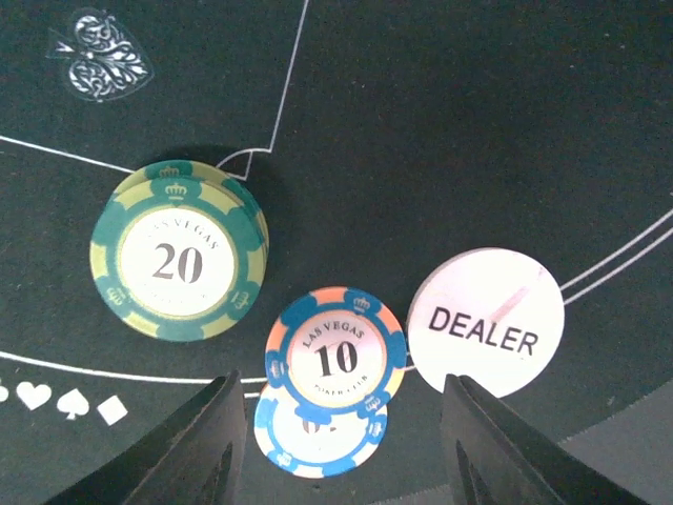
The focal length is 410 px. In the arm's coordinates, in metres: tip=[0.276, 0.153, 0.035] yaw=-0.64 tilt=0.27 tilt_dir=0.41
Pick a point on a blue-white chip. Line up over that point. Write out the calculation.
Blue-white chip: pixel (317, 443)
Spot straight below the gripper: (334, 358)
Offset right in the picture ≈ -0.005 m
Offset up in the picture ≈ -0.029 m
Picture right, in the arm's axes = (cos(yaw), sin(yaw)) = (cos(-0.64), sin(-0.64)) = (0.802, -0.597)
Picture up, in the arm's axes = (-sin(yaw), cos(yaw)) = (0.597, 0.802)
Move = offset right * picture right + offset up * picture up = -0.005 * (0.802, -0.597) + (-0.029) * (0.597, 0.802) = (-0.021, -0.020) m
New position = tip + move = (0.276, 0.153) + (-0.021, -0.020) = (0.255, 0.133) m
Length of the move = sqrt((-0.021)^2 + (-0.020)^2) = 0.029 m
Lined up before moving (within 0.02 m)? 0.029 >= 0.02, so no
